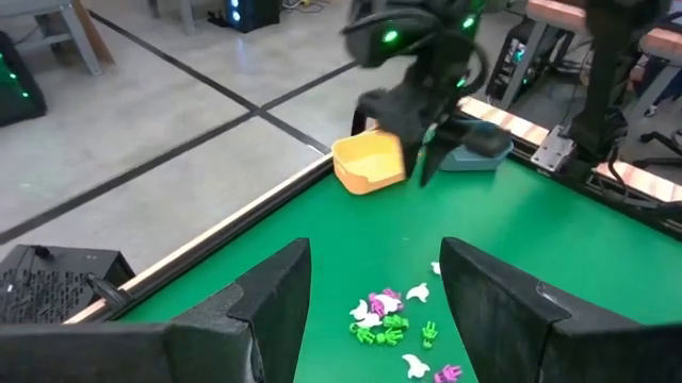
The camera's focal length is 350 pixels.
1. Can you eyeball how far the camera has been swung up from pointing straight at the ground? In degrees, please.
45
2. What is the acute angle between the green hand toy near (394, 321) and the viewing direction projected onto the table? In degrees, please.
87
